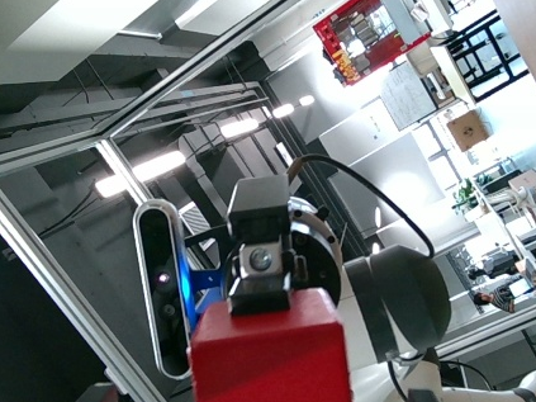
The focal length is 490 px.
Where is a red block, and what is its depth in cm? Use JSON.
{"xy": [269, 370], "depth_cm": 13.7}
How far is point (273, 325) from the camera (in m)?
0.142
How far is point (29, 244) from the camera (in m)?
1.075
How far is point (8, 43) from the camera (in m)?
2.928
